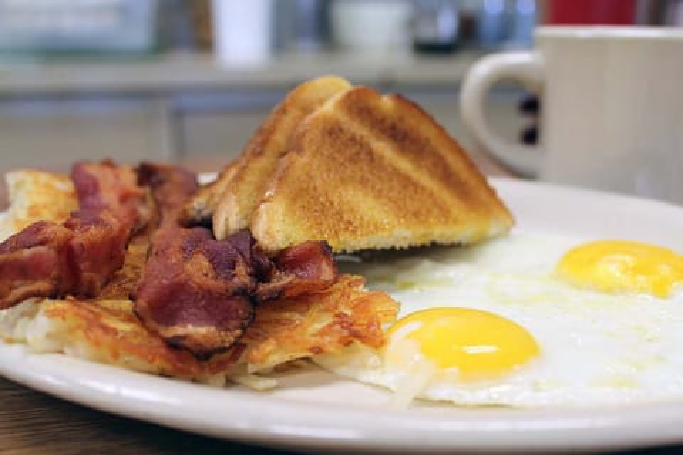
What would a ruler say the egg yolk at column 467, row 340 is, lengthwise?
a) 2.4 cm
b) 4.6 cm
b) 4.6 cm
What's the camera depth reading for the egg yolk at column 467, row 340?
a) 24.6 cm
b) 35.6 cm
b) 35.6 cm
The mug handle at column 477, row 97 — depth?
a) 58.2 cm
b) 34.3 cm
a) 58.2 cm
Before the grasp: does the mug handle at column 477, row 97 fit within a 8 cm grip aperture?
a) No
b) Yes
b) Yes
